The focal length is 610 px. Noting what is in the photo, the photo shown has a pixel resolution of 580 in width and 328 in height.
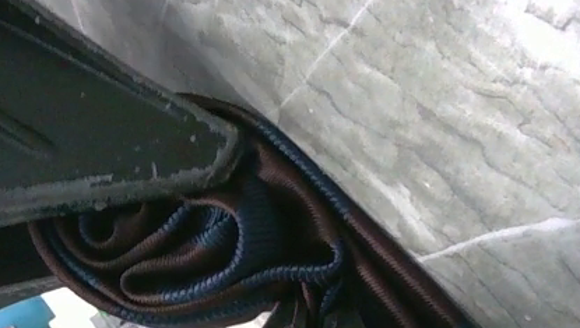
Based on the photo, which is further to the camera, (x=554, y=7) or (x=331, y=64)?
(x=331, y=64)

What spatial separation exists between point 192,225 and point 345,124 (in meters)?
0.049

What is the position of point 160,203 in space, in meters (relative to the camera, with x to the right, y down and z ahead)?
(-0.030, 0.009, 0.146)

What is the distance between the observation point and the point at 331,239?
4.86 inches

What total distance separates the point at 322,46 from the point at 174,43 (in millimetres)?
63

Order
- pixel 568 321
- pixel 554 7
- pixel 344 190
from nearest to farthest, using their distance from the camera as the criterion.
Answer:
pixel 554 7 < pixel 568 321 < pixel 344 190

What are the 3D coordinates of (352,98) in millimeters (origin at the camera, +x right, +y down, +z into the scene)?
(11, -11, 103)

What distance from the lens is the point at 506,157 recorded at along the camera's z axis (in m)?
0.080

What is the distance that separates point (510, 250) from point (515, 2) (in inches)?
1.57

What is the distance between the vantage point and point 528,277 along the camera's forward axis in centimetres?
8.9

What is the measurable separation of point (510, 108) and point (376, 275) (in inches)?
2.18

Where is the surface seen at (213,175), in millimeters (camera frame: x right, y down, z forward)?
(-15, 3, 126)

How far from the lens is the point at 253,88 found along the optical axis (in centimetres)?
13.2

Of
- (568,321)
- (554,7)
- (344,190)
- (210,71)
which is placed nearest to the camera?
(554,7)

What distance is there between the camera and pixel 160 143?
0.128m

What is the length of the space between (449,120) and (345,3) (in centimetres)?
2.3

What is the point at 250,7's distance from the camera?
4.53 inches

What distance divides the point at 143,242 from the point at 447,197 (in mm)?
77

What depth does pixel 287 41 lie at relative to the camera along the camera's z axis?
0.364ft

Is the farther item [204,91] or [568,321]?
[204,91]

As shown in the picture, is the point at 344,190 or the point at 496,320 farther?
the point at 344,190

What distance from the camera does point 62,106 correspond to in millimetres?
129

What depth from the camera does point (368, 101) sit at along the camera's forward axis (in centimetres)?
9.9
